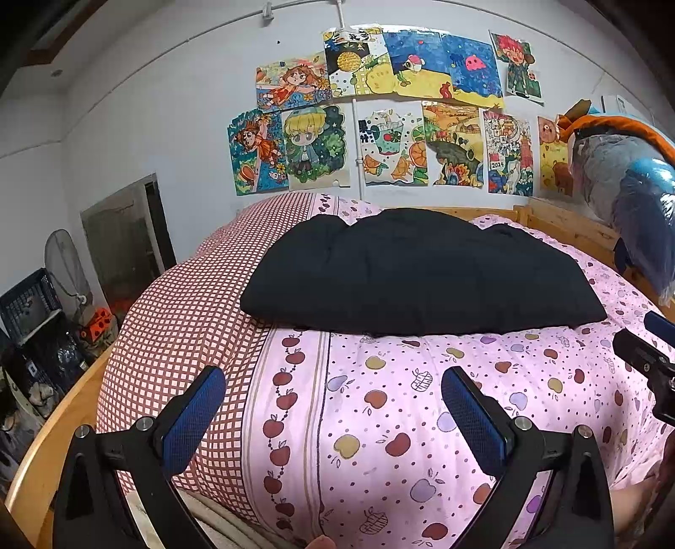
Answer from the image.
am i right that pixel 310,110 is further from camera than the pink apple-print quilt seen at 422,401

Yes

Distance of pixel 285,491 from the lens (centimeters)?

Approximately 15.9 cm

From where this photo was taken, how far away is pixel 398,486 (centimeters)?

Approximately 14.4 cm

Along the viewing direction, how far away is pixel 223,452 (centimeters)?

Approximately 18.6 cm

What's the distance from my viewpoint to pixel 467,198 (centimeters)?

Approximately 94.1 cm

